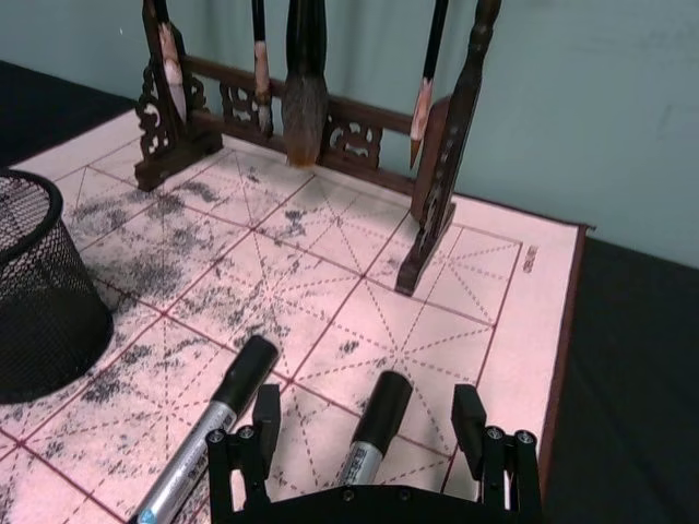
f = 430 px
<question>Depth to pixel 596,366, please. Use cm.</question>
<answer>26.6 centimetres</answer>
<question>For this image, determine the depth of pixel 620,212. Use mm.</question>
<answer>362 millimetres</answer>
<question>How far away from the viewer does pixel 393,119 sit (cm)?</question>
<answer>28.2 centimetres</answer>
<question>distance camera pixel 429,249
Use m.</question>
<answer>0.313 metres</answer>
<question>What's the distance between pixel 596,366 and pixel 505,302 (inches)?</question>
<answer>2.7 inches</answer>
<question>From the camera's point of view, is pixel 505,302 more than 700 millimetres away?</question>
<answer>No</answer>
